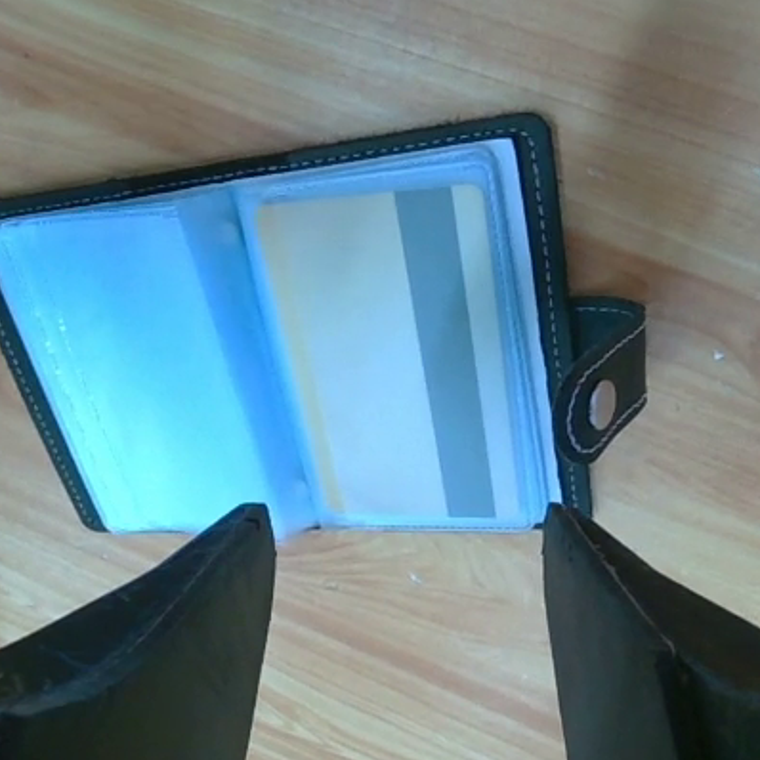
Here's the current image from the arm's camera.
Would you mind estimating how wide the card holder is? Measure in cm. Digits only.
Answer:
10
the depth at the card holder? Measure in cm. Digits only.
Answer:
20
